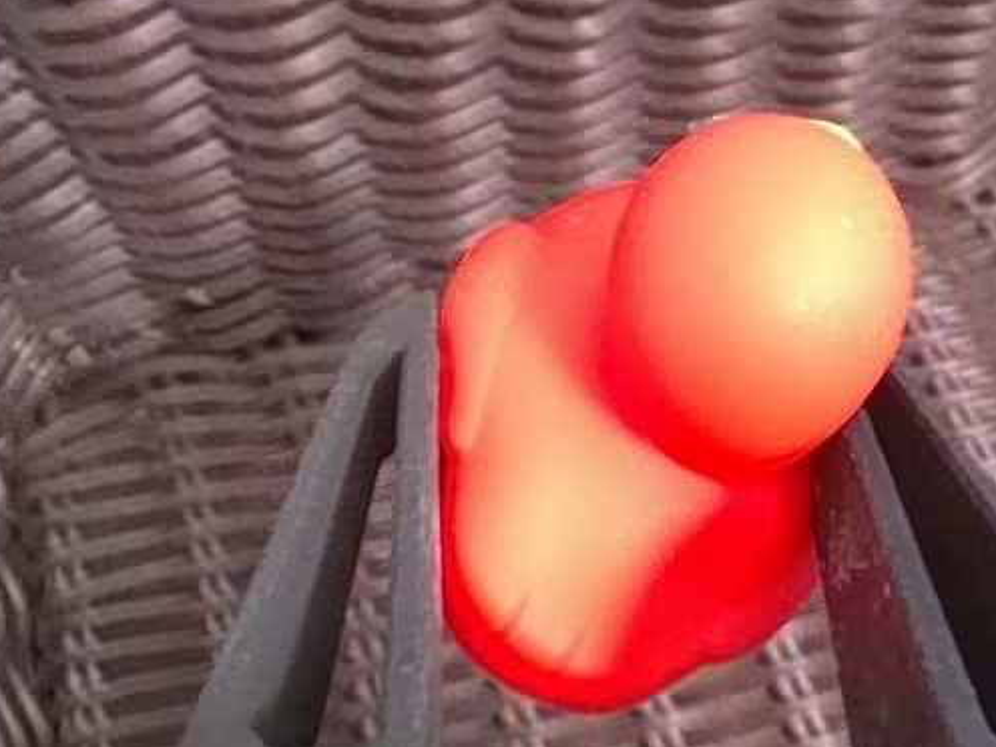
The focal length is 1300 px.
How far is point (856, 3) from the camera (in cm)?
18.0
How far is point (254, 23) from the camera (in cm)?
15.6
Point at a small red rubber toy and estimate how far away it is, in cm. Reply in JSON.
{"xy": [681, 392], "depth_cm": 9.4}
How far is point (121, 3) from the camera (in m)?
0.149
